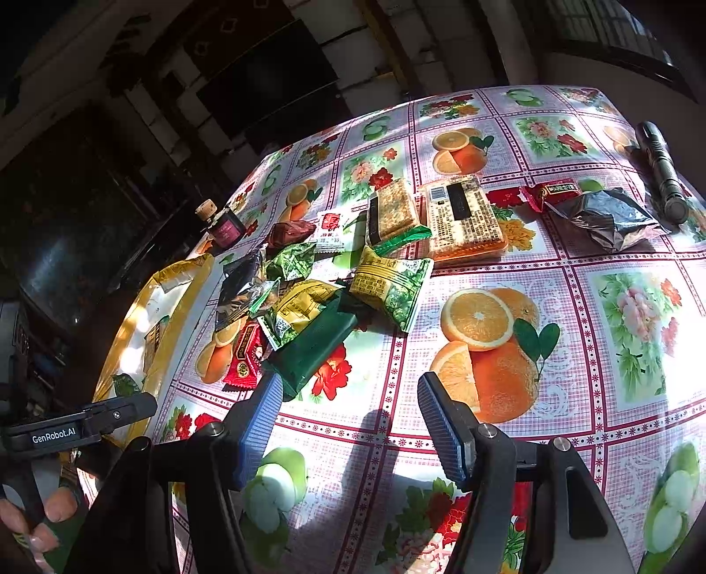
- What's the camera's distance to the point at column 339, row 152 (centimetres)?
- I'd estimate 39.0 cm.
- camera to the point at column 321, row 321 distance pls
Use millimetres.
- The camera is 201 mm from the point at column 321, row 321.
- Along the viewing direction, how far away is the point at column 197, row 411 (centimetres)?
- Around 21.7 cm.
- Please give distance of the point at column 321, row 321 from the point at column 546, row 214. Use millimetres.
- About 212 mm.
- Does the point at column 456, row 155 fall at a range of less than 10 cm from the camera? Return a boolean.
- False
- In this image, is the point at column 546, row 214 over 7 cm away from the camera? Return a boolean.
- True
